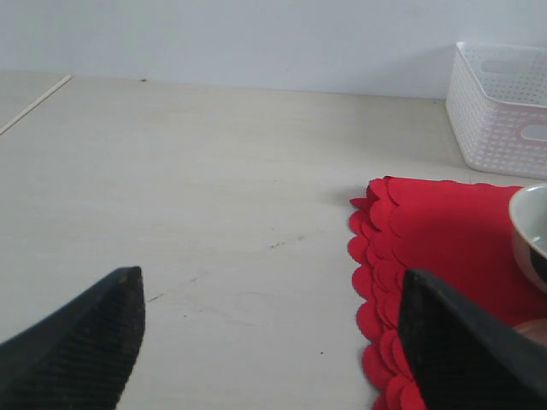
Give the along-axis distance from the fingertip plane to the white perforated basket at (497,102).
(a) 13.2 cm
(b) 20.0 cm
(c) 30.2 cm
c
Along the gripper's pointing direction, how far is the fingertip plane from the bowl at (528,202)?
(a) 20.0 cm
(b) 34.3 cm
a
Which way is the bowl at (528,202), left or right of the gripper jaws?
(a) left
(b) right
b
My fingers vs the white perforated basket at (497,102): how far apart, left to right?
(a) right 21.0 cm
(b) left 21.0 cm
a
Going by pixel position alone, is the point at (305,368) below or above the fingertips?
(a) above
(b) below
b
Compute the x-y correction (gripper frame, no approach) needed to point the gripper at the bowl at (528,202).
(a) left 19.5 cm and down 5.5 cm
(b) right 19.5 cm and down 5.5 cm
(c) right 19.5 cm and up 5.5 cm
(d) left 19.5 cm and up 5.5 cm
b
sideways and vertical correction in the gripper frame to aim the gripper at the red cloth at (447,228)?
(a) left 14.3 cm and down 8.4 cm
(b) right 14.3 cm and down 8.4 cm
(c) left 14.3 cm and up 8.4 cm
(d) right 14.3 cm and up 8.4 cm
b
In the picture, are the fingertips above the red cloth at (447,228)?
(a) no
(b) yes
a
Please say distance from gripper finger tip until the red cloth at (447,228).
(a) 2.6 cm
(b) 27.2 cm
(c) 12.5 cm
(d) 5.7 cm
b
